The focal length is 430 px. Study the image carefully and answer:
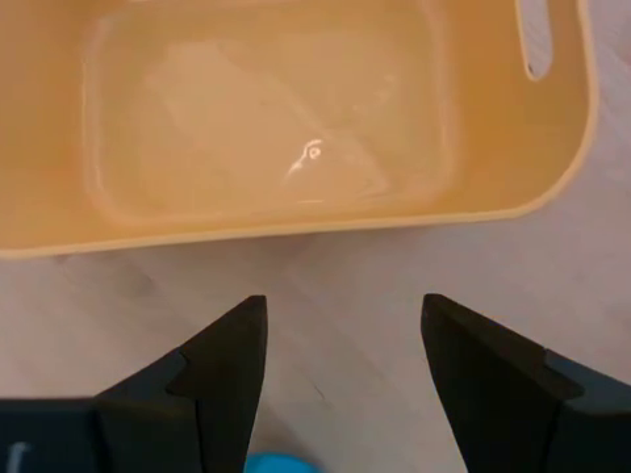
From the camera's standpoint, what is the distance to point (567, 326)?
204 mm

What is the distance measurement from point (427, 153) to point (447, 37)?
0.057m

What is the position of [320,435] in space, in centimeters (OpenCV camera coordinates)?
(0.2, 9.3, 19.8)

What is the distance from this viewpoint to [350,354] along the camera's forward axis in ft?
0.658

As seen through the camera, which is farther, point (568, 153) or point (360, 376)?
point (360, 376)

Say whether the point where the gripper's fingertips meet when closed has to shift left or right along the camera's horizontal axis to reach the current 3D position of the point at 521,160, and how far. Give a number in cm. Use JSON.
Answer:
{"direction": "right", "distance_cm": 6.4}

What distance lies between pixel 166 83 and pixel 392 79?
11.1 centimetres

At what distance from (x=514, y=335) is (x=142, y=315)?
171mm

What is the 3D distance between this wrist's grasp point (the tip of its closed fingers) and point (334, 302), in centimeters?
9.3

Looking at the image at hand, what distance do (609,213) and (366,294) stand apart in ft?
0.410

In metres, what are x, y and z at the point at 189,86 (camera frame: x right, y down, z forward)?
(-0.062, -0.074, 0.207)

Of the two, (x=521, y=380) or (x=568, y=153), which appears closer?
(x=521, y=380)

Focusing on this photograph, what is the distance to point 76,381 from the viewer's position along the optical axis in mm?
198

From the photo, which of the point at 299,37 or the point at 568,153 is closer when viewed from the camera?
the point at 568,153

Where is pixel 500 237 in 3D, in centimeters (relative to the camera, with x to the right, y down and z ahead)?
(8.8, 0.0, 20.7)

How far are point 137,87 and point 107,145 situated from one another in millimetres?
32

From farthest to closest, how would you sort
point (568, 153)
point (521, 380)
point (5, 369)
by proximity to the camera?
point (5, 369) > point (568, 153) > point (521, 380)

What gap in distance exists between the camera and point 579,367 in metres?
0.068

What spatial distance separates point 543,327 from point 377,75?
0.474ft

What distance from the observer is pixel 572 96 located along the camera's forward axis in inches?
5.30

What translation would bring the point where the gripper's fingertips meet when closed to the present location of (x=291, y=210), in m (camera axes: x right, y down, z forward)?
(-0.019, -0.031, 0.091)

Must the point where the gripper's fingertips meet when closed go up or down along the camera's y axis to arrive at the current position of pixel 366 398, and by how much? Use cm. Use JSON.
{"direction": "down", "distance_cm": 5.7}

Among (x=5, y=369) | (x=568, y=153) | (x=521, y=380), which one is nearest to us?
(x=521, y=380)

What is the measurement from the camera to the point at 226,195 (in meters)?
0.201

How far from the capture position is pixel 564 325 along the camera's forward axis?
0.204 metres

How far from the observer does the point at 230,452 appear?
0.242 feet

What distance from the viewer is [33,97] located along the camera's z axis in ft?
0.568
